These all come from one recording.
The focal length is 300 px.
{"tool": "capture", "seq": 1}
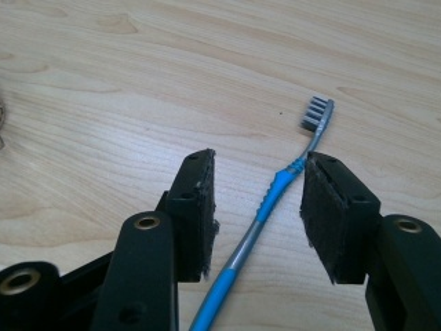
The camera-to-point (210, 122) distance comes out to 0.214 m.
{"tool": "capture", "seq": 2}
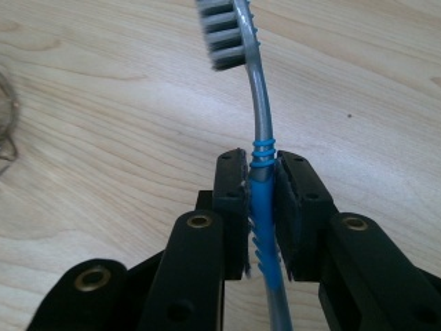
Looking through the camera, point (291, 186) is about 0.085 m away.
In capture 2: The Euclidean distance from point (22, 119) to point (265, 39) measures 0.154 m.
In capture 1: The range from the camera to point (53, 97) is 0.226 m.
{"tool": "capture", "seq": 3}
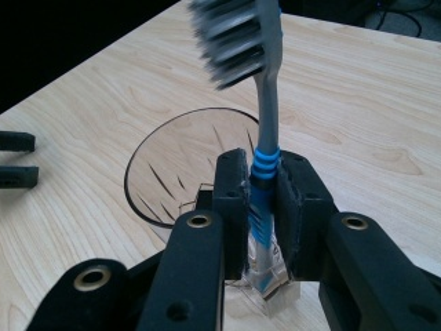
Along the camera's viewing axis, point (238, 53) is 0.074 m out.
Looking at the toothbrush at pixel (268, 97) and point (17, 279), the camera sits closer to the toothbrush at pixel (268, 97).
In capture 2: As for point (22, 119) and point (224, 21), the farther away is point (22, 119).
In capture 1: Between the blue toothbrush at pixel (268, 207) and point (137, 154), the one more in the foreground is the blue toothbrush at pixel (268, 207).
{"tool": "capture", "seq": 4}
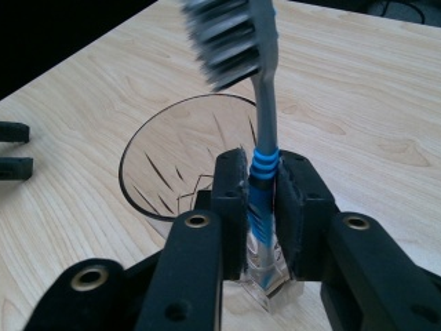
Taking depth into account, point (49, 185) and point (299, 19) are 0.352 m apart.
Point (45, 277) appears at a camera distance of 0.241 m.
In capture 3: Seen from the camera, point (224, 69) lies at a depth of 0.077 m.
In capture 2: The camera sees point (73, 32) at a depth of 0.196 m.
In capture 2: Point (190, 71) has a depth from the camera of 0.180 m.
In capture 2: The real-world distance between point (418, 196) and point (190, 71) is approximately 0.144 m.
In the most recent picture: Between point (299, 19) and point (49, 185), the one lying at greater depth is point (299, 19).
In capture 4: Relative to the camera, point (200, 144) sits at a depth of 0.185 m.
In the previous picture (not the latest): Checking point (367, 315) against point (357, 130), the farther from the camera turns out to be point (357, 130).
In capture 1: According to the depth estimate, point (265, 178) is 0.193 m from the camera.
